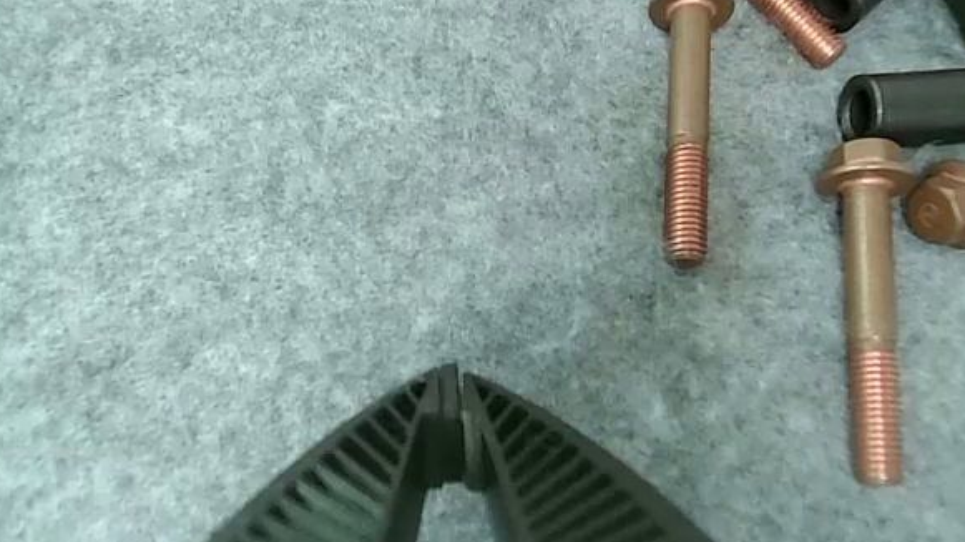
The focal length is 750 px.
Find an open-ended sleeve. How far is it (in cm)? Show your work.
Location: (927, 107)
Endpoints: (924, 72), (928, 143)
Size in the image = sqrt((928 - 924)**2 + (143 - 72)**2) = 71 px
Actual size ~ 1.6 cm
Depth = focal length * actual size / size in the image = 750 * 1.6 / 71 = 16.9 cm
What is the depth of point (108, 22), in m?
0.188
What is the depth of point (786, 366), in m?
0.165
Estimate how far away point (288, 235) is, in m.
0.171
